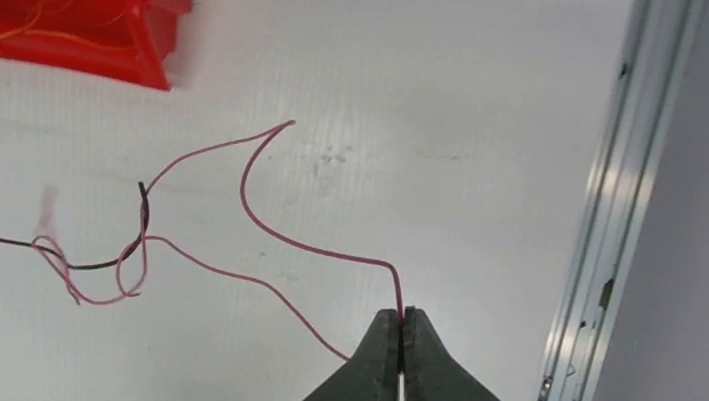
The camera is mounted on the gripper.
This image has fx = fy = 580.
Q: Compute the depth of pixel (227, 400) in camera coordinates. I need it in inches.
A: About 17.8 in
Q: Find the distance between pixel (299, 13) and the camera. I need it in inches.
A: About 15.7 in
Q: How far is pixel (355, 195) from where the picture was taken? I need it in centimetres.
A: About 41.5 cm
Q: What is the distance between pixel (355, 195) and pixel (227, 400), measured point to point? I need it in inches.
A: About 7.7 in
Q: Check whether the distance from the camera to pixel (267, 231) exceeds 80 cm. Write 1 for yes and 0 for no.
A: 0
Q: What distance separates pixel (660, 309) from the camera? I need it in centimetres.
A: About 36.6 cm
